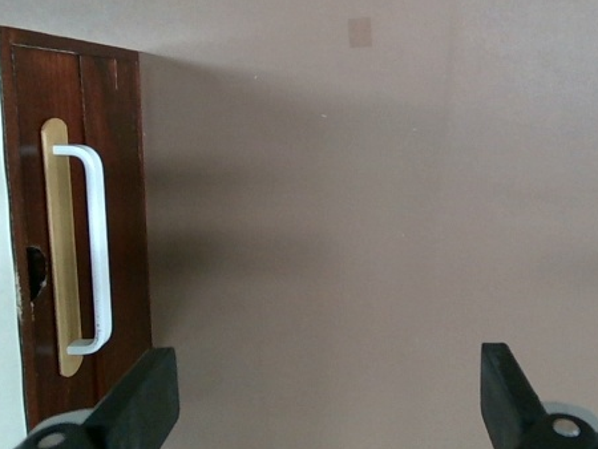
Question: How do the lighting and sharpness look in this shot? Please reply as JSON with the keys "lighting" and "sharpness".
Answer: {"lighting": "dim and uneven, with soft shadows on the wall", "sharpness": "a little soft and grainy, but the main shapes are clear"}

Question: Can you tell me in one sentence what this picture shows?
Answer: A dark brown wooden panel with a white handle mounted on a tan strip stands at the left against a plain pale wall, with two black gripper fingers poking in from the bottom corners.

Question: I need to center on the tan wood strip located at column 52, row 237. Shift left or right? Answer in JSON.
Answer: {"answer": "left"}

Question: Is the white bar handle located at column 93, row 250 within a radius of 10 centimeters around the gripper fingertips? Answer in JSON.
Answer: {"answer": false}

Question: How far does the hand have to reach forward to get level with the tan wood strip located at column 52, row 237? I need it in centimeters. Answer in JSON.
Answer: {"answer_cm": 22.7}

